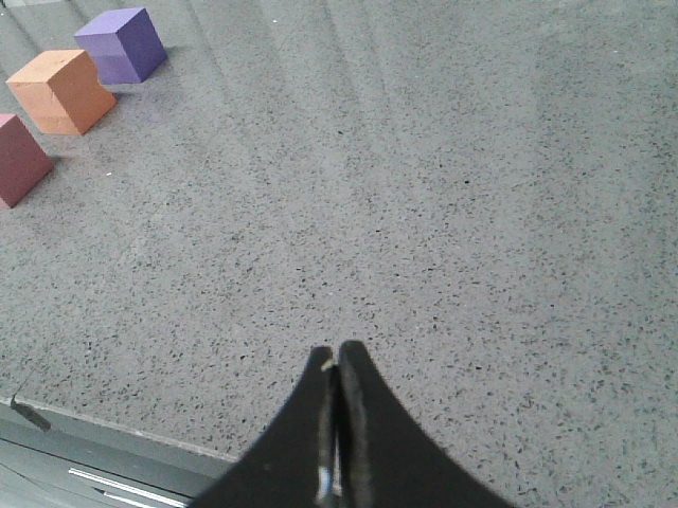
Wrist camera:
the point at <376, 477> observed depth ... 66 mm.
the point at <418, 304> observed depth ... 301 mm.
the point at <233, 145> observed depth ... 462 mm.
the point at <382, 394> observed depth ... 90 mm.
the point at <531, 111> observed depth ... 402 mm.
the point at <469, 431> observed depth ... 246 mm.
